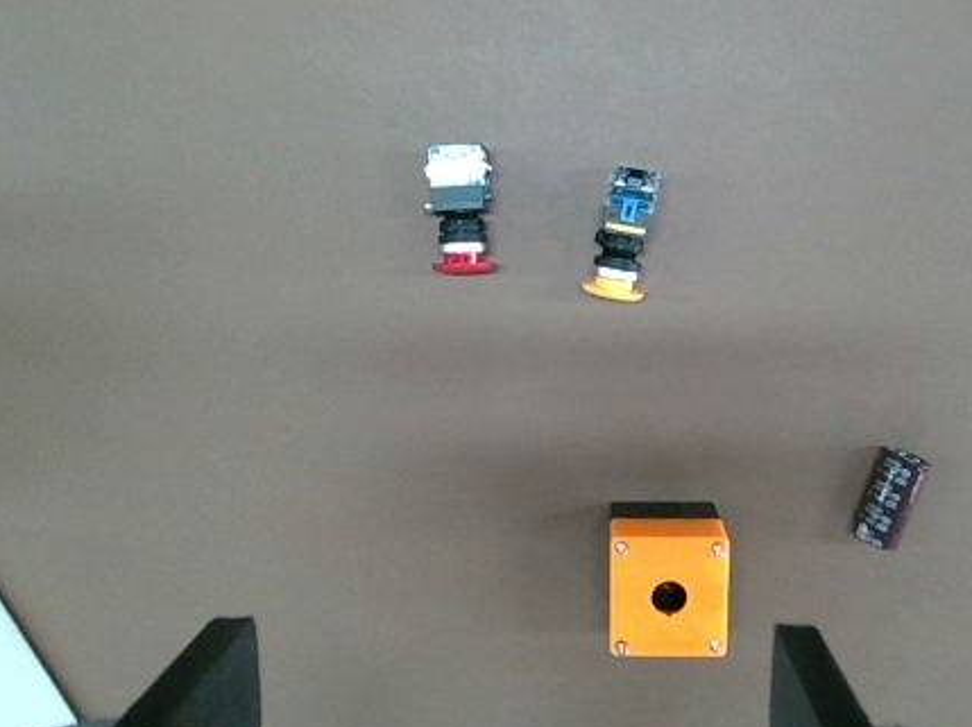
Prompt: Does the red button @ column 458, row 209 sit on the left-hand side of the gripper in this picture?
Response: yes

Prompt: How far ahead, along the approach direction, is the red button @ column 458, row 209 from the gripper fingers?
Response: 0.383 m

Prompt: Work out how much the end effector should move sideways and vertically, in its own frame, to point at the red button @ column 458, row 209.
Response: left: 0.060 m and up: 0.088 m

